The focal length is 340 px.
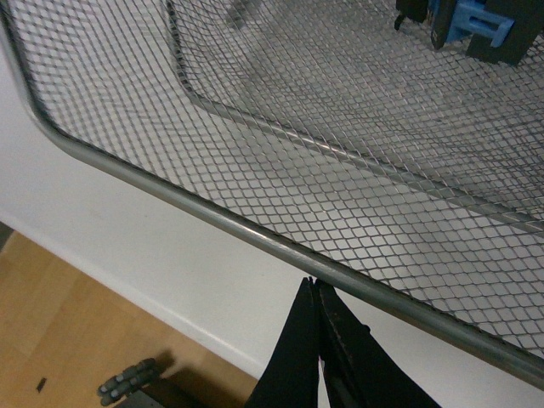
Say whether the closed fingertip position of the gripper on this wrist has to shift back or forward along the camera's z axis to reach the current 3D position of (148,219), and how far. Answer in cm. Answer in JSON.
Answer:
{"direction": "forward", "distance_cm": 12.6}

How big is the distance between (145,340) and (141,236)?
898mm

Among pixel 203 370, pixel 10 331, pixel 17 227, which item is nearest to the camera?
pixel 17 227

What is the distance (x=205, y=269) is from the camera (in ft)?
0.688

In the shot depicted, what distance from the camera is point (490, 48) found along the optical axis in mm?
116

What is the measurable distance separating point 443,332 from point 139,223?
196mm

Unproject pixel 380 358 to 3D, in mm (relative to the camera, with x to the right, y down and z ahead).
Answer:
(22, 31, 68)

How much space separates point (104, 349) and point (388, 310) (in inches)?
44.90

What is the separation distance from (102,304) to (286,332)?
3.739 feet

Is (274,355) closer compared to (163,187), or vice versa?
(274,355)

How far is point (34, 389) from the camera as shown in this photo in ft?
3.364

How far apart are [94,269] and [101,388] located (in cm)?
78.7

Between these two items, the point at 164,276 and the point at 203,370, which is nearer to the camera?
the point at 164,276

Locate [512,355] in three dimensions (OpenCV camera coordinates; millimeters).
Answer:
(56, 34, 78)

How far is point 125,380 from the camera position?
2.708 feet

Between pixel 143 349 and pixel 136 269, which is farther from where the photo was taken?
pixel 143 349

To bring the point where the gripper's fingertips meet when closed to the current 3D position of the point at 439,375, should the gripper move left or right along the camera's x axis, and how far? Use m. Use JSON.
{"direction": "right", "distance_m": 0.076}

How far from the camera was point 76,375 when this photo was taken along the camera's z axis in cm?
100.9

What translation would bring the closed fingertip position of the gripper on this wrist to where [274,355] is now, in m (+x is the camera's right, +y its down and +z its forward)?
(-0.007, 0.008, -0.030)

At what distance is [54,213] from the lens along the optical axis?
24.3 cm

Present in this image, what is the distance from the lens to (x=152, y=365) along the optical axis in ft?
2.983

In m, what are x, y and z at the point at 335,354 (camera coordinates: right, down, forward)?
(0.014, 0.032, 0.074)

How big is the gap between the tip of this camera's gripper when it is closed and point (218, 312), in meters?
0.116

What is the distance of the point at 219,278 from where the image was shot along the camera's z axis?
0.206m

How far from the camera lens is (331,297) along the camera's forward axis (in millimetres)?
85

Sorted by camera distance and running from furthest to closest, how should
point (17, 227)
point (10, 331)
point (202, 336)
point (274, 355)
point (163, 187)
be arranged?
point (10, 331) → point (17, 227) → point (202, 336) → point (163, 187) → point (274, 355)

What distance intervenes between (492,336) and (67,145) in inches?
5.19
